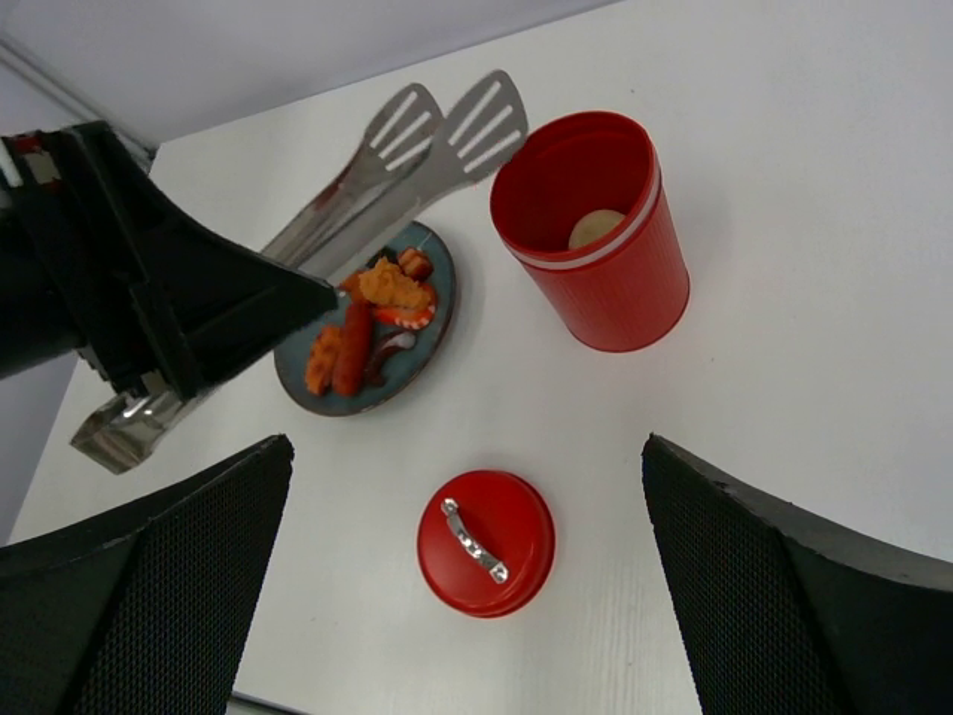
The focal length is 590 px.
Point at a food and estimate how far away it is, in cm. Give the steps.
Pixel: (359, 326)
Edges: (344, 396), (363, 302)
Apparent size = sqrt((363 - 344)^2 + (396 - 302)^2) = 96 px
True size: about 9.4 cm
Depth = focal length * true size / apparent size = 590 * 9.4 / 96 = 57.8 cm
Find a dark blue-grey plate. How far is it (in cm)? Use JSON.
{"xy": [405, 365], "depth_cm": 52.7}
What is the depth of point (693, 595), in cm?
11.4
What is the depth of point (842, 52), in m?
0.473
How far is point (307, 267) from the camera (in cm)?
28.1
